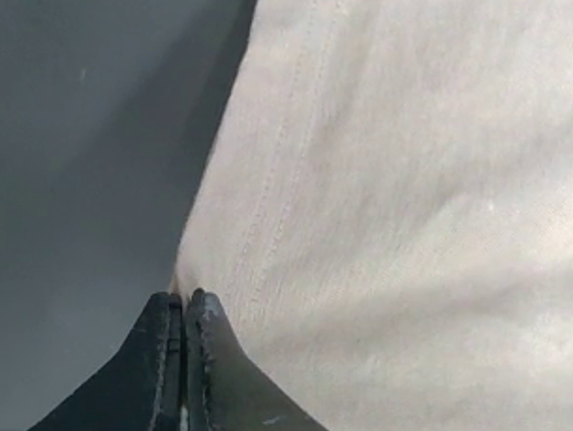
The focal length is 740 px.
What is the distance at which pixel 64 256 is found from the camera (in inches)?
7.41

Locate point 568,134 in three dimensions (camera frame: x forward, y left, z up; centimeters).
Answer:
(23.4, -8.4, 2.4)

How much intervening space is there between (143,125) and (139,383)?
0.110 metres

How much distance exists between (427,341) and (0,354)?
122 millimetres

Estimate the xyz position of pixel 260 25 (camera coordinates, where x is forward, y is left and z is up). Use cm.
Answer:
(20.0, 0.8, 5.1)

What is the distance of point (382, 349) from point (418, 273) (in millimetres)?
24

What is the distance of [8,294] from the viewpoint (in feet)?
0.604

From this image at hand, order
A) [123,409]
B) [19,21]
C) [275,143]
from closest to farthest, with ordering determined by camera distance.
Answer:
[123,409]
[19,21]
[275,143]

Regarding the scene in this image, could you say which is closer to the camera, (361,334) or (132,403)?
(132,403)

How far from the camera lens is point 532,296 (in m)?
0.235

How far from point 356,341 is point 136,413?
136mm

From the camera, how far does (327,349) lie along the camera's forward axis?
21.2cm

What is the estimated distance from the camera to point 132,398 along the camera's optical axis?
8.9 cm

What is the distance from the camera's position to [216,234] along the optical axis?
0.653 ft

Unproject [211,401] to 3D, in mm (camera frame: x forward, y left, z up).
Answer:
(89, 9, -23)

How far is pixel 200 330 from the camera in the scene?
0.119 m

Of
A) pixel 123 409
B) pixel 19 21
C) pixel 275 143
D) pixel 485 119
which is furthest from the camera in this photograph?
pixel 485 119

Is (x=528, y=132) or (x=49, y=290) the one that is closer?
(x=49, y=290)

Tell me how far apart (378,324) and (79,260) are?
0.087m

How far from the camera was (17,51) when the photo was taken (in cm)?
18.0

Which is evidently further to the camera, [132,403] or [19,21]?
[19,21]

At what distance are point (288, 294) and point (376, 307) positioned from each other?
2.7 centimetres

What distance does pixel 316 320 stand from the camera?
8.25 inches
